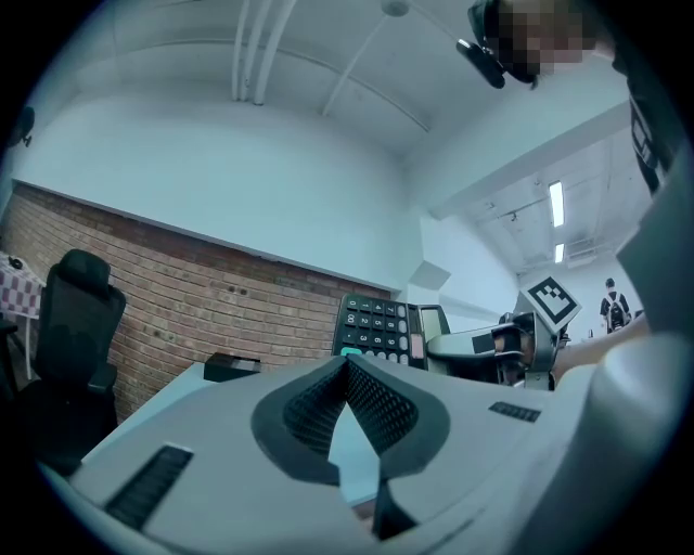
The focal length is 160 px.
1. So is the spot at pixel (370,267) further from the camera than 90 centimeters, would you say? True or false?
True
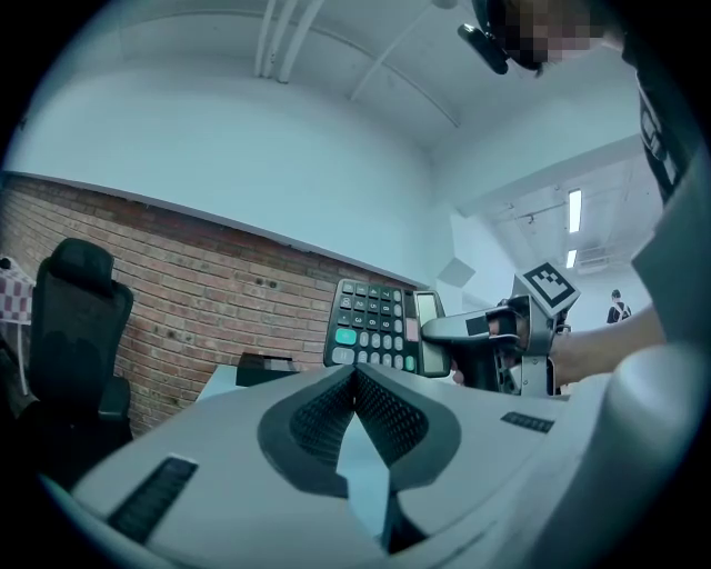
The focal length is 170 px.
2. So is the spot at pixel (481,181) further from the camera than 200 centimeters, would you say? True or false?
False
